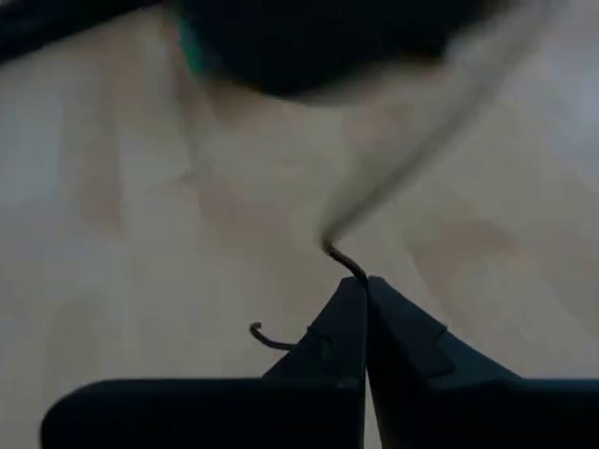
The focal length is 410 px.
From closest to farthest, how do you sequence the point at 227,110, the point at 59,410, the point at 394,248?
the point at 59,410 → the point at 394,248 → the point at 227,110

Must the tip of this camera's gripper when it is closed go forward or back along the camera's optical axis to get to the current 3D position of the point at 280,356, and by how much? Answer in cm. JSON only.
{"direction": "forward", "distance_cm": 4.8}

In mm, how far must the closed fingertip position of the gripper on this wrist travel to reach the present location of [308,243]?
74

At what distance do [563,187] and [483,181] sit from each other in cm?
3.1

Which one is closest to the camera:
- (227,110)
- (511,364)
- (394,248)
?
(511,364)

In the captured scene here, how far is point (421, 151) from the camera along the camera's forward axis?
19.1 cm

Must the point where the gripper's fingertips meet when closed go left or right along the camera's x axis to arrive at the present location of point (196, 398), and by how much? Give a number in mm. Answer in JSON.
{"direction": "left", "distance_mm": 27}

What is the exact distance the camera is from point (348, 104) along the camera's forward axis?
0.722 ft

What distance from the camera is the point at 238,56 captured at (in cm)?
26.1

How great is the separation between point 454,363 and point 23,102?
34.7cm

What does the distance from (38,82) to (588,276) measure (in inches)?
14.47

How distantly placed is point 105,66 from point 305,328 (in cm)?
25.4

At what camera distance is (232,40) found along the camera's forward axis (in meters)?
0.263

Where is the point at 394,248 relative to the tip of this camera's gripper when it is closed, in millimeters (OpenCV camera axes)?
(22, -9, 59)

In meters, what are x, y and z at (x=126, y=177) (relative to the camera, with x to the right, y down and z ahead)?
(-0.096, -0.026, 0.233)

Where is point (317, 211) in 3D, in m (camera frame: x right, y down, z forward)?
(0.009, -0.006, 0.188)

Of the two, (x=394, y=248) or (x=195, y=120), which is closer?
(x=394, y=248)

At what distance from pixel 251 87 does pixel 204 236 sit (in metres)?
0.103

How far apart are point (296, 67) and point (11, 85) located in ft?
0.752

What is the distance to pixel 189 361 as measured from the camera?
0.165 meters

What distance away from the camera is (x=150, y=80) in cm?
27.8

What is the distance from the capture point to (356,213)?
0.596ft

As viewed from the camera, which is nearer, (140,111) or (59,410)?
(59,410)

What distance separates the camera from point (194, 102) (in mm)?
254

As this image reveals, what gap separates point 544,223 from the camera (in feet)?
0.506

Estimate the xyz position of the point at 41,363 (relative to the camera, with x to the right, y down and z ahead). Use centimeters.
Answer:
(-11.3, 6.1, 18.3)

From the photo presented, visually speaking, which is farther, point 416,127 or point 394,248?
point 416,127
